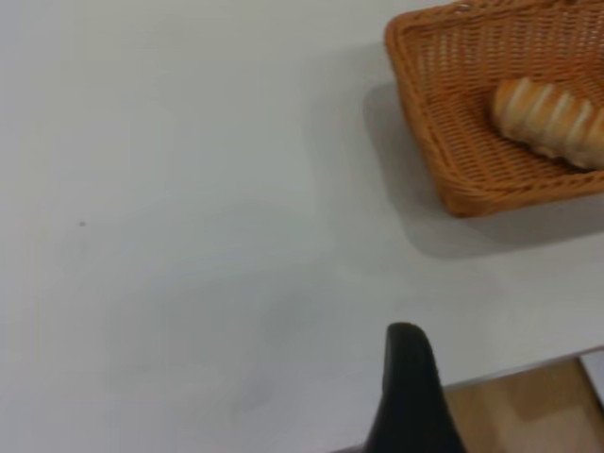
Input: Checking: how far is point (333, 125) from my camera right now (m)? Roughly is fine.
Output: It's about 0.56 m away.
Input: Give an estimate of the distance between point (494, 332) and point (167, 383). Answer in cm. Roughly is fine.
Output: approx 26 cm
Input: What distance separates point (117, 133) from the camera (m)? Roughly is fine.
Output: I'd say 0.54 m.
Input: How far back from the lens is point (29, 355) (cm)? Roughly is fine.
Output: 44 cm or so.
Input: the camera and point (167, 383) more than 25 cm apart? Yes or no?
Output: yes
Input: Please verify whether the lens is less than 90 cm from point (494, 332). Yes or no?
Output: yes
